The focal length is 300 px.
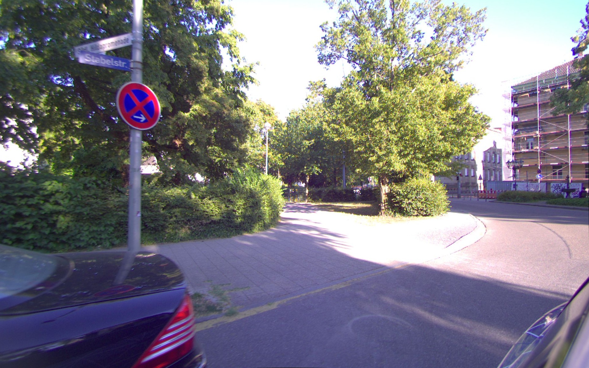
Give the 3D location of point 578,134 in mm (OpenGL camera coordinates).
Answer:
(36741, 5676, -38810)

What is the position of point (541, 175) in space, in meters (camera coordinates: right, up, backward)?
(33.30, 0.61, -40.44)

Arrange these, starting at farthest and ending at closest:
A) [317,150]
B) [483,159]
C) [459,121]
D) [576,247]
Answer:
[483,159] → [317,150] → [459,121] → [576,247]

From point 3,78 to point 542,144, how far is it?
5338 centimetres

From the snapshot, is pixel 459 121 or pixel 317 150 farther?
pixel 317 150

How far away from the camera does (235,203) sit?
9749 millimetres

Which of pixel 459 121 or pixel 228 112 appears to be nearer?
pixel 228 112

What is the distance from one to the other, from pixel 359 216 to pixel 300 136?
50.4ft

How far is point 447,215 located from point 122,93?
14.2 meters

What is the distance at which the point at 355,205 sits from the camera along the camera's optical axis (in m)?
21.2

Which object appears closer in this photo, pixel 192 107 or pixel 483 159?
pixel 192 107

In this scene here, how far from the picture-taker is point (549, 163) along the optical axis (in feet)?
135

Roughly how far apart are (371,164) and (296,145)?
40.6 ft

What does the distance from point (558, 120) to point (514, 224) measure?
40430mm

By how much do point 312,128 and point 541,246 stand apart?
60.2 ft

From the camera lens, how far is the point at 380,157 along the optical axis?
11.5 meters

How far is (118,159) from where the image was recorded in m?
8.98

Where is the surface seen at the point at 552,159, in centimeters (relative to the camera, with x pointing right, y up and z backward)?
(3512, 279, -4083)

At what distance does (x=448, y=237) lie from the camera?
340 inches

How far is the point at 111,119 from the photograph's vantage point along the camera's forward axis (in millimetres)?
10826

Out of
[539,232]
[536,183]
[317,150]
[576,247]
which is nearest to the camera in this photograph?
[576,247]

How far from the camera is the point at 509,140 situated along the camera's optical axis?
43355 millimetres

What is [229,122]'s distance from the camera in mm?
10824
